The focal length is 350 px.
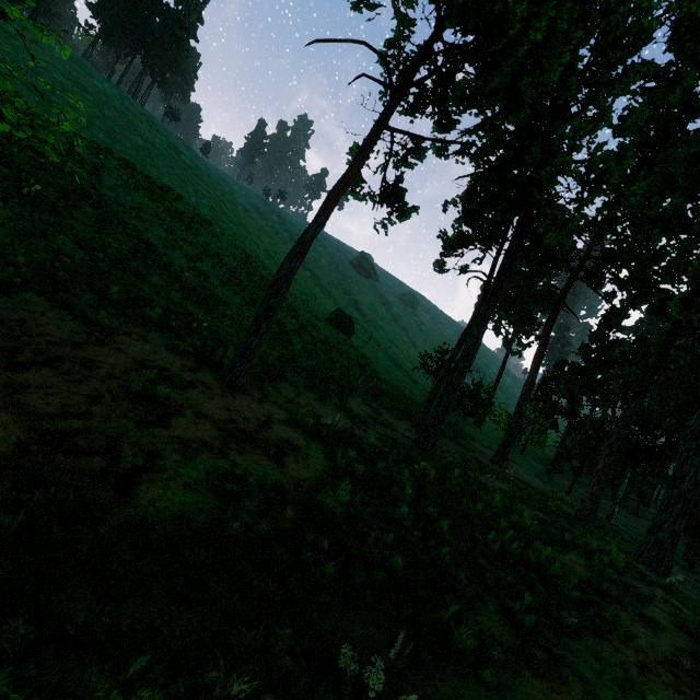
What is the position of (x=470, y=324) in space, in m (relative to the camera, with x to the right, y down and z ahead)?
(8.34, -1.77, 24.14)

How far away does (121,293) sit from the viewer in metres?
12.2

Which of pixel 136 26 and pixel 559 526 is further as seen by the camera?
pixel 136 26

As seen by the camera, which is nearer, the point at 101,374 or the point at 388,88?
the point at 101,374

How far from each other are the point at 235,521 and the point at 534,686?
3889 mm

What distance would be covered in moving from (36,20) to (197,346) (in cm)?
8845

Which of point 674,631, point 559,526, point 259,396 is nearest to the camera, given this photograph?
point 674,631

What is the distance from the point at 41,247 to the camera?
39.1ft

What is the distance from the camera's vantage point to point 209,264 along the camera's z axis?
23.9 meters

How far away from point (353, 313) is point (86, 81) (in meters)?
50.2

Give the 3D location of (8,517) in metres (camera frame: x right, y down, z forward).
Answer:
(-2.64, 1.30, 2.70)

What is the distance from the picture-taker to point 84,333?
26.4 feet

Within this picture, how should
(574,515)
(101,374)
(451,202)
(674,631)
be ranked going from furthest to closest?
(451,202) → (574,515) → (674,631) → (101,374)

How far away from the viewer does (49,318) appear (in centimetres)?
770

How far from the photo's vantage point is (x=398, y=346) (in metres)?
72.1

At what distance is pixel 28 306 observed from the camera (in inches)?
303

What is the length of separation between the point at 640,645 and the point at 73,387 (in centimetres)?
1033

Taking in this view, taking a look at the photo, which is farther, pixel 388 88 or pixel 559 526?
pixel 559 526

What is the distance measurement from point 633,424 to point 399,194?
31947 millimetres

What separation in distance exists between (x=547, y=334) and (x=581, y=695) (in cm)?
2928

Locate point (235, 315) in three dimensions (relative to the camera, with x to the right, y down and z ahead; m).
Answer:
(-6.69, -2.02, 20.48)

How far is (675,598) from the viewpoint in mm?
10188

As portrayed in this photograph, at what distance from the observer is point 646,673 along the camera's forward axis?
529 cm
